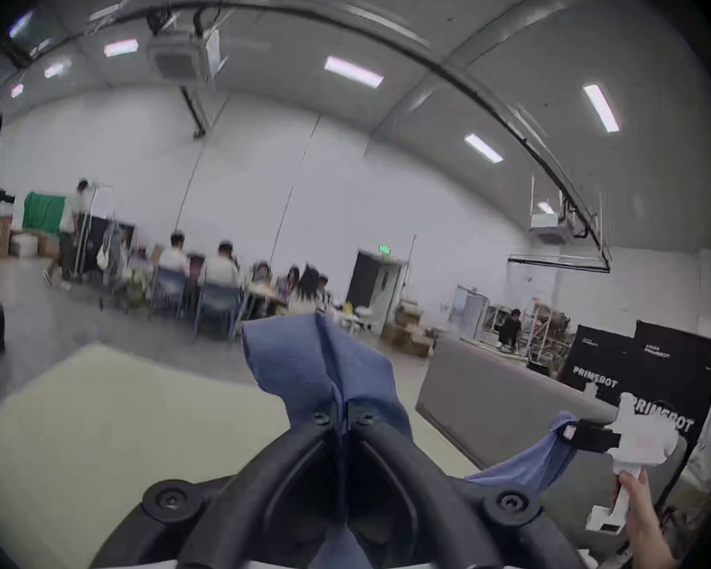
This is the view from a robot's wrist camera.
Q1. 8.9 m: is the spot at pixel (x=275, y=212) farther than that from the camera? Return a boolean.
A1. false

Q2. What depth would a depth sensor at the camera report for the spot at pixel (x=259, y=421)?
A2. 0.87 m

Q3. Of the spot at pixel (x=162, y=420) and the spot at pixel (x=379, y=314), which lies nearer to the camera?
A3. the spot at pixel (x=162, y=420)

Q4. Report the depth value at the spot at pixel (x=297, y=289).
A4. 2.80 m

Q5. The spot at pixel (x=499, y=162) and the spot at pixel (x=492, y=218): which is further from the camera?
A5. the spot at pixel (x=492, y=218)

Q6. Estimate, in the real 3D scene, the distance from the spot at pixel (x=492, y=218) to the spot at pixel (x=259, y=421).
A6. 9.70 m

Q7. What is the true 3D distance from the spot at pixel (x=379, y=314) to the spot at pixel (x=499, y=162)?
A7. 5.69 m

